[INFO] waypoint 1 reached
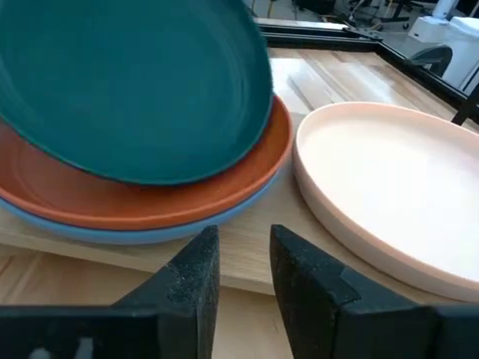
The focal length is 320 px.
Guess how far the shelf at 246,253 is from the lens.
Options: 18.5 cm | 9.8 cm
18.5 cm
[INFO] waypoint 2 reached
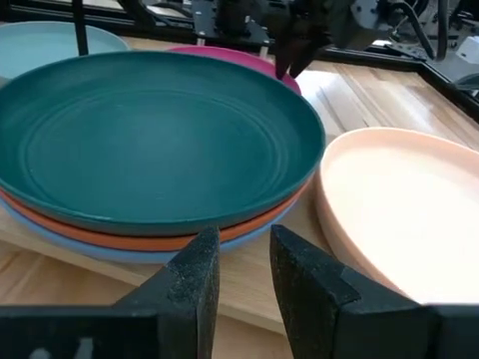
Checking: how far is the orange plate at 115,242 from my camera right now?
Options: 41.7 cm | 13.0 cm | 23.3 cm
13.0 cm
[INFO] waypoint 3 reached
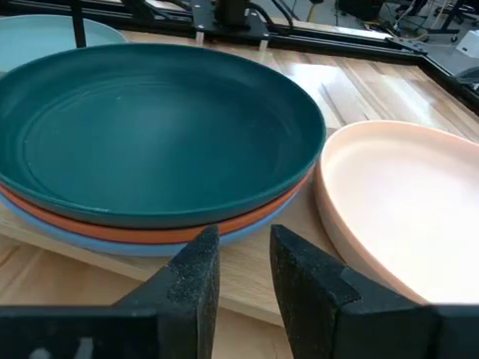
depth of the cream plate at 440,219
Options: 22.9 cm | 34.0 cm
22.9 cm
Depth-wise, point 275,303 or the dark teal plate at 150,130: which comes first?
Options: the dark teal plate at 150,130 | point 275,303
point 275,303
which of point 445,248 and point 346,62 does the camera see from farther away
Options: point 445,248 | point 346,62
point 346,62
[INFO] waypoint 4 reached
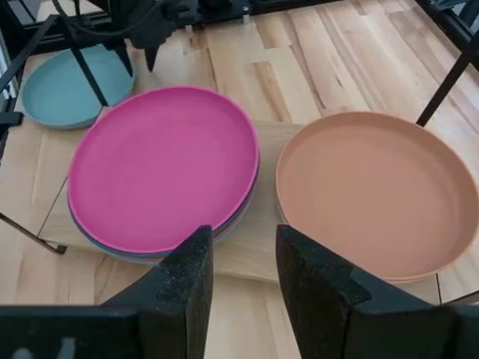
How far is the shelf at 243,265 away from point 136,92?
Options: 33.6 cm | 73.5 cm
33.6 cm
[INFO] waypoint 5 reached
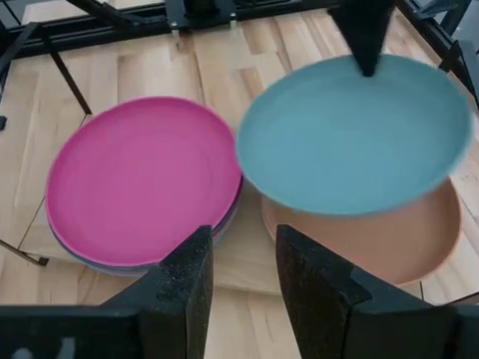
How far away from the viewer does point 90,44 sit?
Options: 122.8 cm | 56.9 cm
56.9 cm
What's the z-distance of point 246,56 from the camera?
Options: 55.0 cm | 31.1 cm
55.0 cm
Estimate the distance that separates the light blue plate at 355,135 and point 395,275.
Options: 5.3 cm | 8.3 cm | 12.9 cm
12.9 cm
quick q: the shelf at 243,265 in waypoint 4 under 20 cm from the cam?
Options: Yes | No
No
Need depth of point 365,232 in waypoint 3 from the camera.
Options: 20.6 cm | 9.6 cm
20.6 cm
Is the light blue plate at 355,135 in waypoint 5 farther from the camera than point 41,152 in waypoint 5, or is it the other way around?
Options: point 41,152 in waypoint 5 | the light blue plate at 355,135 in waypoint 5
point 41,152 in waypoint 5
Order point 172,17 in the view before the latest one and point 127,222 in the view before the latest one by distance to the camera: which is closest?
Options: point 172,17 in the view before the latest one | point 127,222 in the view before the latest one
point 127,222 in the view before the latest one
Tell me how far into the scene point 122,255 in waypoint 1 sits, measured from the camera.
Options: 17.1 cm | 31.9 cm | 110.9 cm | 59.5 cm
17.1 cm
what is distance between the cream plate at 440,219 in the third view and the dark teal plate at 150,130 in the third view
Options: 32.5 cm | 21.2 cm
21.2 cm
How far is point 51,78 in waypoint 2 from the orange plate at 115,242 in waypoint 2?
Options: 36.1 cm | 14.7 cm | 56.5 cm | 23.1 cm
14.7 cm
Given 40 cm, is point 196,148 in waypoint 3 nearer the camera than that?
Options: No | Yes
Yes
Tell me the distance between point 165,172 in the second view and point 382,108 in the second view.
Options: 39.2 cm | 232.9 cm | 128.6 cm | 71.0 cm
39.2 cm
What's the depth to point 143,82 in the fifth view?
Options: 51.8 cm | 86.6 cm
51.8 cm
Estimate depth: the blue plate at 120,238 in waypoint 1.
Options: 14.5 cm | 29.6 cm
14.5 cm
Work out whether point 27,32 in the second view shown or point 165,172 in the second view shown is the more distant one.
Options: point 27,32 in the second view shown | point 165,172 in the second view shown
point 27,32 in the second view shown
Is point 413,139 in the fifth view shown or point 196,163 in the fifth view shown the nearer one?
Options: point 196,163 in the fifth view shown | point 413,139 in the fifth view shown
point 413,139 in the fifth view shown
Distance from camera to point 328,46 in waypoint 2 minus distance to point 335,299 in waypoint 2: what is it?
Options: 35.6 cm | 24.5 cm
35.6 cm
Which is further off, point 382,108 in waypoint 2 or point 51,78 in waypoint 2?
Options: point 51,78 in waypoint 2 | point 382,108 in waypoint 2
point 382,108 in waypoint 2
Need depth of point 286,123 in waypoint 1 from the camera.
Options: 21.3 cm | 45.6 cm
21.3 cm
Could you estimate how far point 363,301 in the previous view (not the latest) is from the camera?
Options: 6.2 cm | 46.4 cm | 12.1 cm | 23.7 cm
6.2 cm
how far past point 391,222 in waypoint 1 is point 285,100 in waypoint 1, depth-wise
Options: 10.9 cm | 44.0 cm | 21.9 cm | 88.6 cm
21.9 cm
